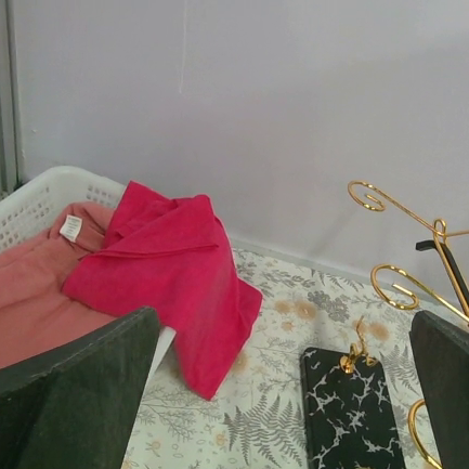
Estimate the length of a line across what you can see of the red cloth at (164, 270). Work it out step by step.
Actual span ≈ 24.7 cm
Edge pixels: (106, 232), (250, 326)
Apparent span = √((250 - 106)² + (326 - 232)²) = 172 px
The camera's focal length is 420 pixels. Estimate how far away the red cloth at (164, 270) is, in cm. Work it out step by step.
Depth = focal length × actual span / apparent span = 420 × 24.7 / 172 = 60.3 cm
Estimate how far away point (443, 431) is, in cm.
11.9
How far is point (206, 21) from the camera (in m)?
0.535
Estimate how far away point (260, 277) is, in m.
0.746
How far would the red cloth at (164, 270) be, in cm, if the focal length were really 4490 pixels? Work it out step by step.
Depth = focal length × actual span / apparent span = 4490 × 24.7 / 172 = 644.8 cm
